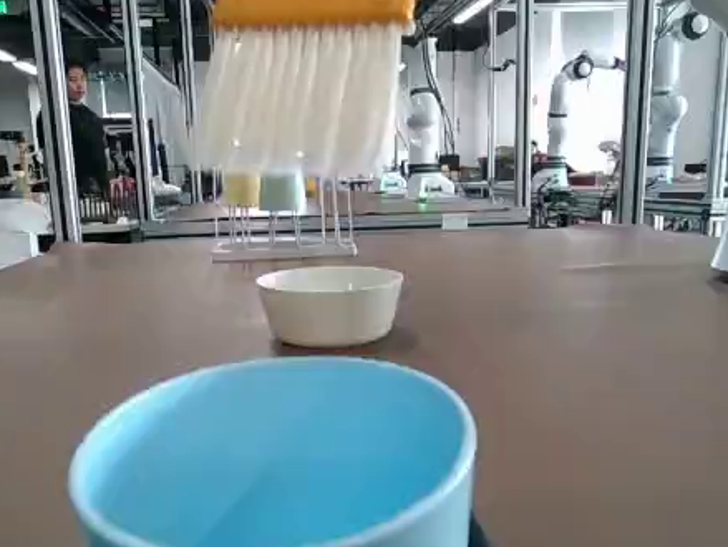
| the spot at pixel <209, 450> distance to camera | 138 millimetres |
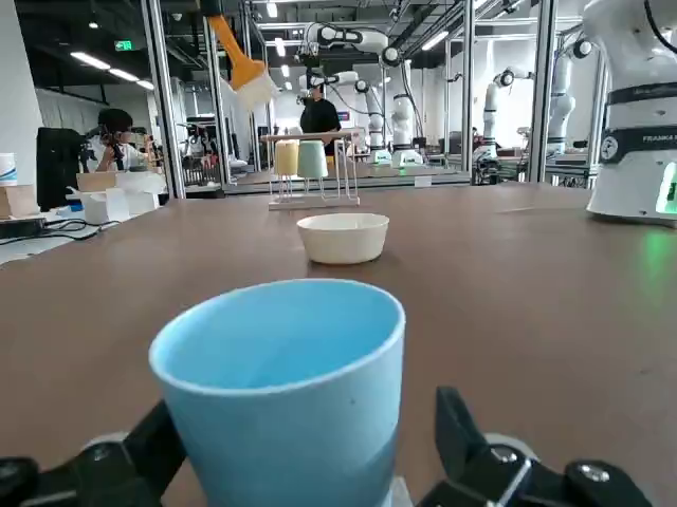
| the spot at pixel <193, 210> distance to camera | 1047 millimetres |
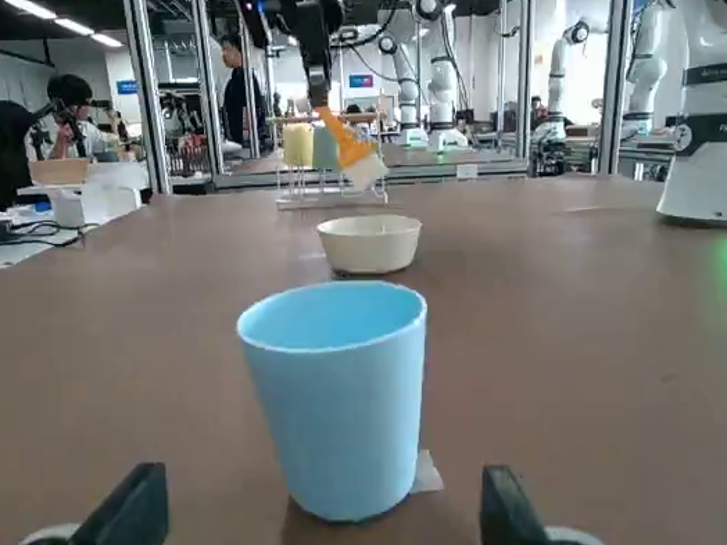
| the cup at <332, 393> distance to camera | 195 millimetres |
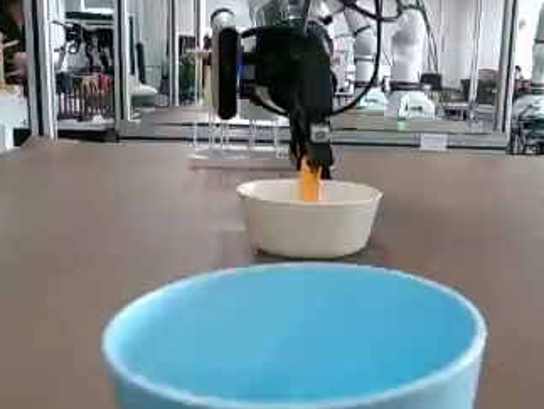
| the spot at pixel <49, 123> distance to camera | 1319 millimetres |
